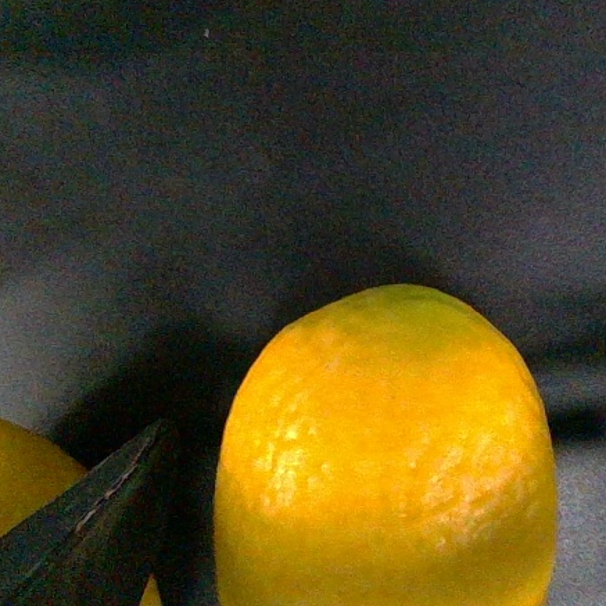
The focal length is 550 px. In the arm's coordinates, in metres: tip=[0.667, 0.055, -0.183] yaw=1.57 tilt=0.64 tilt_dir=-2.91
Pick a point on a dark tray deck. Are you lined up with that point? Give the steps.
Dark tray deck: pixel (339, 146)
Spot straight below the gripper: (409, 442)
Error right in the image ≈ -0.017 m
Error up in the image ≈ 0.061 m
Image right, in the arm's axes = (cos(yaw), sin(yaw)) = (cos(1.57), sin(1.57)) = (0.001, 1.000)
Image up, in the arm's axes = (-sin(yaw), cos(yaw)) = (-1.000, 0.001)
Move = error right · image right + error up · image up = -0.017 · (0.001, 1.000) + 0.061 · (-1.000, 0.001) = (-0.061, -0.017) m
Target = tip + move = (0.667, 0.055) + (-0.061, -0.017) = (0.606, 0.038) m
Length of the move = √((-0.061)² + (-0.017)²) = 0.063 m
Lined up (within 0.02 m)? 0.063 ≥ 0.02, so no
